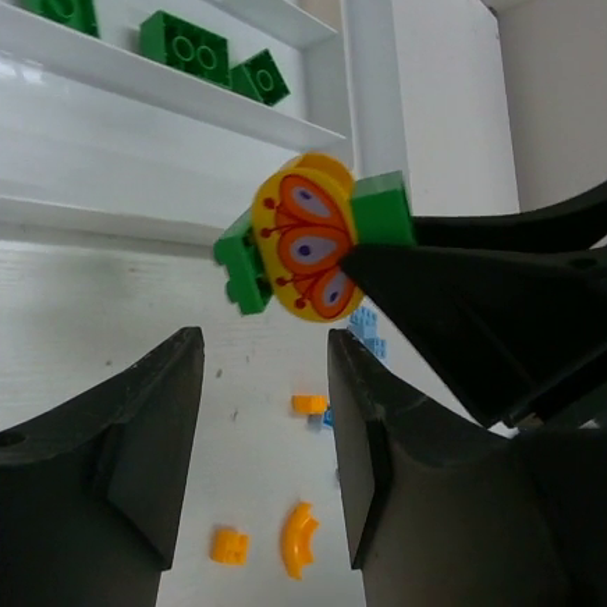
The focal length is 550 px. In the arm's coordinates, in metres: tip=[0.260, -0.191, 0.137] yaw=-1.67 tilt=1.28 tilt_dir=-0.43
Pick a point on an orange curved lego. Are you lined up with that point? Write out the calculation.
Orange curved lego: at (298, 529)
Spot straight below the gripper: (51, 370)
Offset right in the image ≈ 0.163 m
Offset up in the image ≈ -0.088 m
Image right, in the arm's axes = (cos(yaw), sin(yaw)) = (cos(-1.67), sin(-1.67)) = (-0.099, -0.995)
Image up, in the arm's axes = (-sin(yaw), cos(yaw)) = (0.995, -0.099)
Move = offset right · image right + offset up · image up = 0.163 · (-0.099, -0.995) + (-0.088) · (0.995, -0.099) = (-0.104, -0.153) m
Target = tip + move = (0.260, -0.191) + (-0.104, -0.153) = (0.156, -0.344) m
Length of the move = √((-0.104)² + (-0.153)²) = 0.185 m
Lined up (within 0.02 m)? 0.185 ≥ 0.02, so no
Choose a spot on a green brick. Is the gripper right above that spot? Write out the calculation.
Green brick: at (382, 216)
Spot straight below the gripper: (51, 370)
Offset right in the image ≈ 0.053 m
Offset up in the image ≈ 0.051 m
Image right, in the arm's axes = (cos(yaw), sin(yaw)) = (cos(-1.67), sin(-1.67)) = (-0.099, -0.995)
Image up, in the arm's axes = (-sin(yaw), cos(yaw)) = (0.995, -0.099)
Move = offset right · image right + offset up · image up = 0.053 · (-0.099, -0.995) + 0.051 · (0.995, -0.099) = (0.045, -0.058) m
Target = tip + move = (0.260, -0.191) + (0.045, -0.058) = (0.305, -0.249) m
Length of the move = √(0.045² + (-0.058)²) = 0.073 m
Lined up (within 0.02 m)? 0.073 ≥ 0.02, so no
